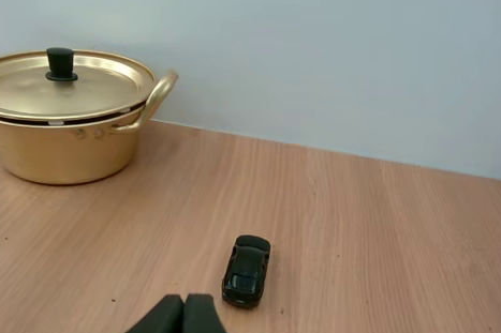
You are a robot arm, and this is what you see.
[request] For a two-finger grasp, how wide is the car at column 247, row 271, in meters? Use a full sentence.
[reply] The true width of the car at column 247, row 271 is 0.027 m.
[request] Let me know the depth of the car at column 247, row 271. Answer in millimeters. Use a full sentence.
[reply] From the lens, the car at column 247, row 271 is about 281 mm away.
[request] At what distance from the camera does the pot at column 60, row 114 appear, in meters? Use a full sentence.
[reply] The pot at column 60, row 114 is at a depth of 0.322 m.
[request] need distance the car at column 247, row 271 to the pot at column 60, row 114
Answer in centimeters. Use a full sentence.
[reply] The vector from the car at column 247, row 271 to the pot at column 60, row 114 has a length of 18.9 cm.
